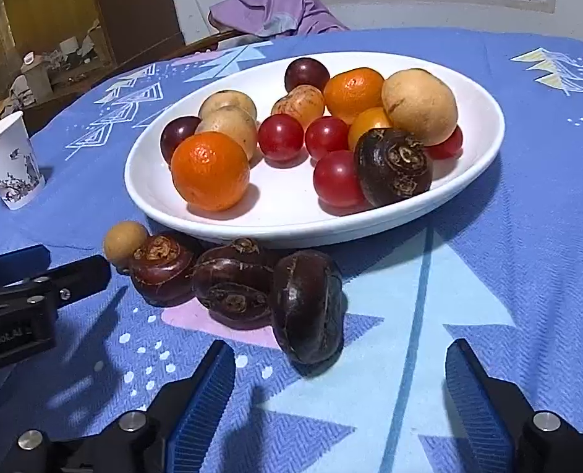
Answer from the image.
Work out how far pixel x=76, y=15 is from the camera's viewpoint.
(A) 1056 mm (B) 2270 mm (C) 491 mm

(A) 1056 mm

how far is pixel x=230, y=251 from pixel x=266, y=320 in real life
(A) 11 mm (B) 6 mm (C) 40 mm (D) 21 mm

(C) 40 mm

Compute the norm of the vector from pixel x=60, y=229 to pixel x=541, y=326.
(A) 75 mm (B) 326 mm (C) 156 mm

(B) 326 mm

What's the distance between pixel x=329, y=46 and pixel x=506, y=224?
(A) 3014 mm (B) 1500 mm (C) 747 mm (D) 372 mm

(D) 372 mm

